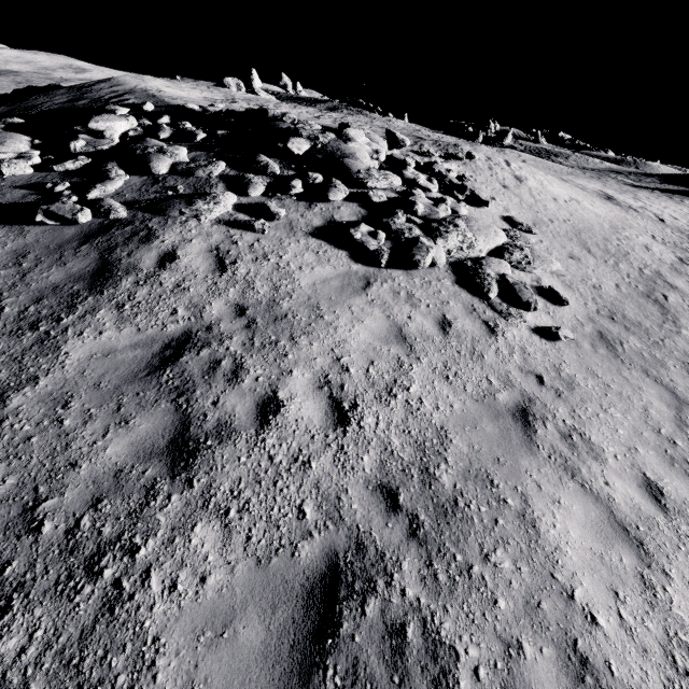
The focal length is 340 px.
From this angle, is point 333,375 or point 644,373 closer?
point 333,375

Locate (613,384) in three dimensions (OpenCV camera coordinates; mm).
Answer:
(5382, 809, 6902)

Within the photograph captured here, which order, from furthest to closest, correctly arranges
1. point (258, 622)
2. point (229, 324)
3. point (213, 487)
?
1. point (229, 324)
2. point (213, 487)
3. point (258, 622)

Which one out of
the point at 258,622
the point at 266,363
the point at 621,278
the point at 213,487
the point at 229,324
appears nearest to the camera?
the point at 258,622

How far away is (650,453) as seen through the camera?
5.70 meters

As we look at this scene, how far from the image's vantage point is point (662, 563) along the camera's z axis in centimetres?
427

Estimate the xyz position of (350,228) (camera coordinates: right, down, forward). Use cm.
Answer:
(15, -292, 868)

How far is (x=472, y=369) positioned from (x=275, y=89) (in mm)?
66913

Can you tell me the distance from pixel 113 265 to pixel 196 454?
181 inches

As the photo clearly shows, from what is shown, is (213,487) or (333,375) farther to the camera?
(333,375)

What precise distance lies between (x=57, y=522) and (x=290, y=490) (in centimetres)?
241

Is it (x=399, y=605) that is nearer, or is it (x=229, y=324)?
(x=399, y=605)

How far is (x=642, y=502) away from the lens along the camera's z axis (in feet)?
16.3

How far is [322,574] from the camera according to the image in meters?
3.59

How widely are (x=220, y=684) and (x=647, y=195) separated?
42.0 m

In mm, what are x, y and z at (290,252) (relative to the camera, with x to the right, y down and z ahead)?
(-1254, -2124, 7949)

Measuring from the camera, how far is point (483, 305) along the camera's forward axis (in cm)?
793

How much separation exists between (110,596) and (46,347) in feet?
12.8

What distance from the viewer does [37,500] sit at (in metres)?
3.73

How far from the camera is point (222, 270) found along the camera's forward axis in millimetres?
7086

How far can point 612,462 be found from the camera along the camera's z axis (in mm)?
5422

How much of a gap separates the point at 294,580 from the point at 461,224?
30.0ft

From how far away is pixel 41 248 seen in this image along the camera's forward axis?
22.8ft
